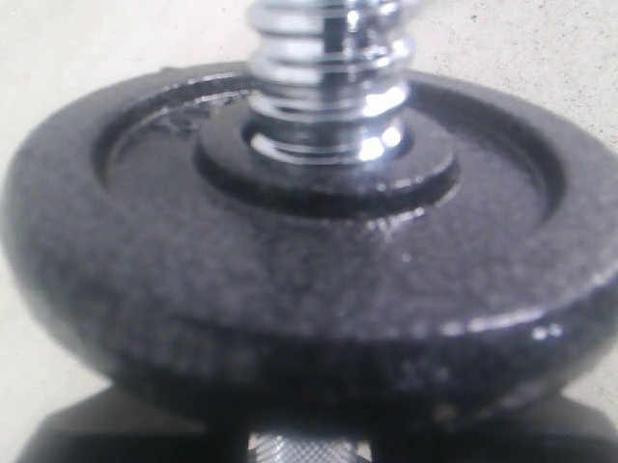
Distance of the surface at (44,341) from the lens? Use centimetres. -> 28.6 cm
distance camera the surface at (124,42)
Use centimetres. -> 29.0 cm
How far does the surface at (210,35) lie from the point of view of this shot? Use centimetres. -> 27.5 cm
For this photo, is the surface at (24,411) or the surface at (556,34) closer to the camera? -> the surface at (556,34)
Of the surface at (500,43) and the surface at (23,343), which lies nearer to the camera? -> the surface at (500,43)
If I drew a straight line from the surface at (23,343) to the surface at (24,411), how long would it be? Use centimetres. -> 3.9 cm
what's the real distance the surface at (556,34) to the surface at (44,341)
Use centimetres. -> 32.5 cm
